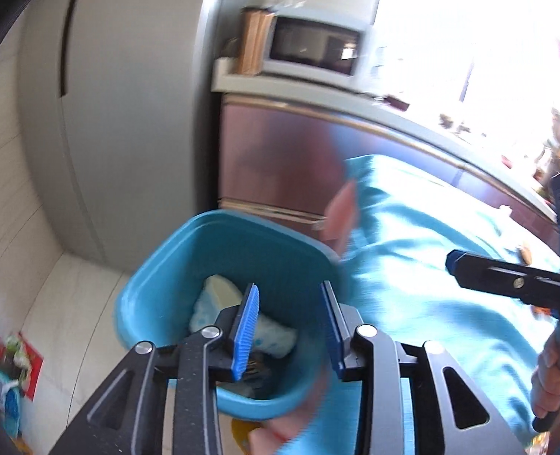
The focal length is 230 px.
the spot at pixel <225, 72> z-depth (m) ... 0.446
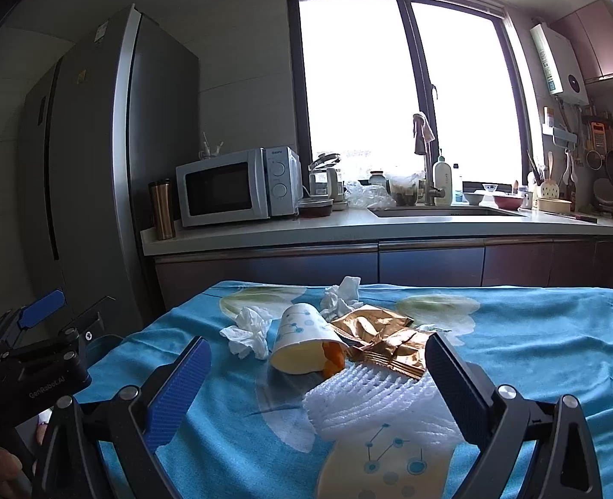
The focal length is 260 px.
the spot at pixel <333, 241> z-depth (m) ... 0.703
